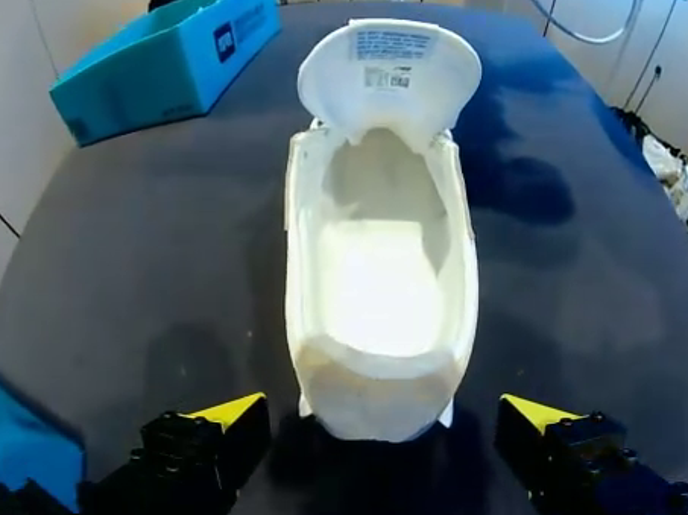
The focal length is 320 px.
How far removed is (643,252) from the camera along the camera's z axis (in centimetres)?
22.4

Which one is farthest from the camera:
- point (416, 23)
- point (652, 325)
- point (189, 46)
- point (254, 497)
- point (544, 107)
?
point (544, 107)

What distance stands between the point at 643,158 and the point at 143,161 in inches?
27.61

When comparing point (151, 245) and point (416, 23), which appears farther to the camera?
point (151, 245)

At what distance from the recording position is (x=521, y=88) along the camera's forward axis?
0.386 metres

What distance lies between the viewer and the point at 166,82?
0.331 meters

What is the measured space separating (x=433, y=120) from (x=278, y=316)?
0.527 feet

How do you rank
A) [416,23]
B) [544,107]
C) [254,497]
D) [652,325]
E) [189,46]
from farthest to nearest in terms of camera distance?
[544,107] > [189,46] > [652,325] > [254,497] > [416,23]

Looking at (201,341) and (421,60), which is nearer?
(421,60)

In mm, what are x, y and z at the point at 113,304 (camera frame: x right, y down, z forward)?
(-214, 38, 237)

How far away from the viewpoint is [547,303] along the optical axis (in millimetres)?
209

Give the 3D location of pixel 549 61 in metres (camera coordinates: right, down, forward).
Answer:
(0.399, -0.417, 0.468)

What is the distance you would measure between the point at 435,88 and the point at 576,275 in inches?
7.82

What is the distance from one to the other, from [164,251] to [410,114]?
0.235m

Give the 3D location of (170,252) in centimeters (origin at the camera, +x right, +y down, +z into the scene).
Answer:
(-15.7, -0.6, 26.1)

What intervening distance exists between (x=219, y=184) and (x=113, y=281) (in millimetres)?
143

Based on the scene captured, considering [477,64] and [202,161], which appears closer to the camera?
[477,64]

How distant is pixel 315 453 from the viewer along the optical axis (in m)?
0.171

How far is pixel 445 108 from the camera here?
0.141 metres

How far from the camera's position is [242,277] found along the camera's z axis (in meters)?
0.241

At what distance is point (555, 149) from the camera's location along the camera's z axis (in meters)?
0.305

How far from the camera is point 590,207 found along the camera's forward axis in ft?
0.844

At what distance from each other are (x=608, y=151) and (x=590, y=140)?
3.1 cm
